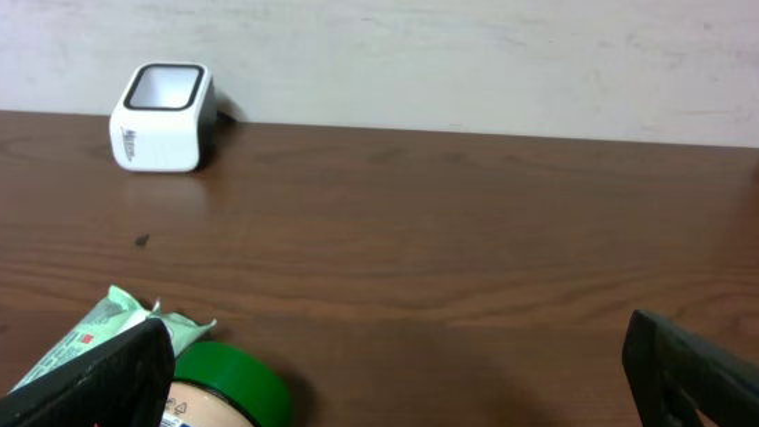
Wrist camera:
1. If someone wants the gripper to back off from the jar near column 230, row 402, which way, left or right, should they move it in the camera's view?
Right.
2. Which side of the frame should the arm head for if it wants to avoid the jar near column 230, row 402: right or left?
Right.
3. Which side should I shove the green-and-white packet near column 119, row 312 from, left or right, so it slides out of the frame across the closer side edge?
Right.
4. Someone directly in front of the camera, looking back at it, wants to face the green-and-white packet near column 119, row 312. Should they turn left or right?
Right.
